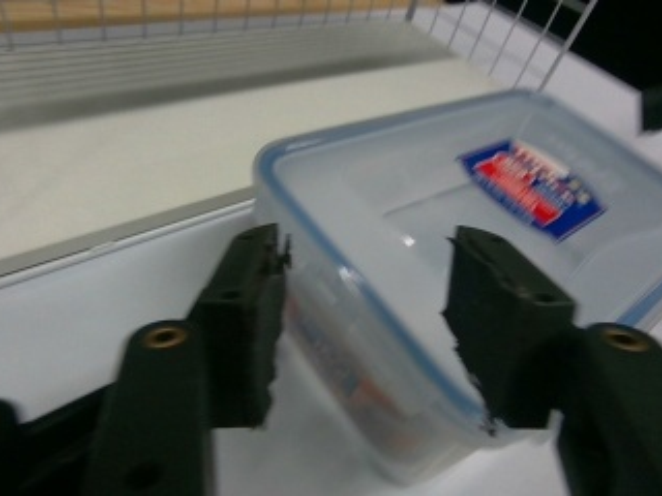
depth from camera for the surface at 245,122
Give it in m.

roughly 0.253 m

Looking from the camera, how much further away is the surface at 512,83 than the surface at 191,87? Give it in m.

roughly 0.170 m

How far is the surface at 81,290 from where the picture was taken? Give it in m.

roughly 0.177 m

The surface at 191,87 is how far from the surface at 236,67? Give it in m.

roughly 0.042 m

